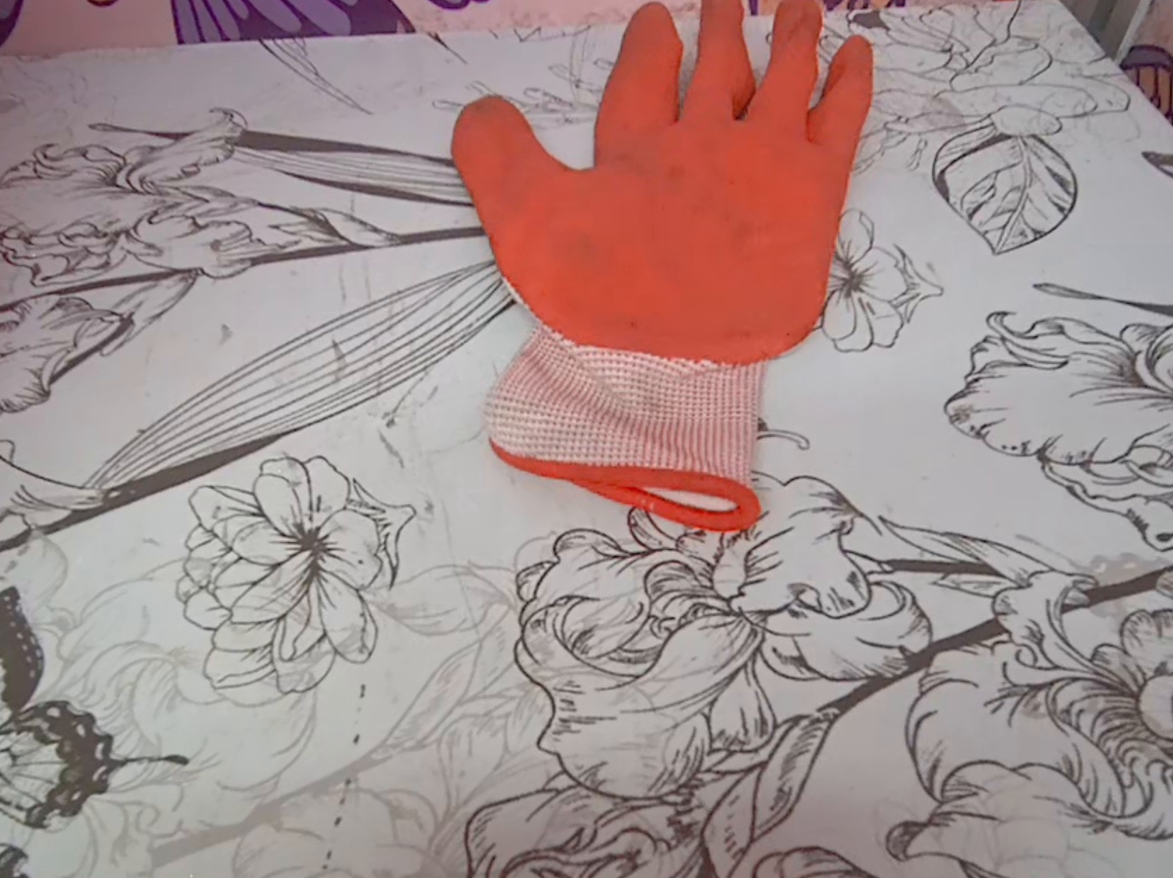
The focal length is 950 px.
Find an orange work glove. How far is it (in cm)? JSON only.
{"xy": [663, 256], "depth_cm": 27.3}
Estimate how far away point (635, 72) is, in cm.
32.8
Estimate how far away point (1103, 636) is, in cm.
20.9
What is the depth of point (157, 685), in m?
0.206
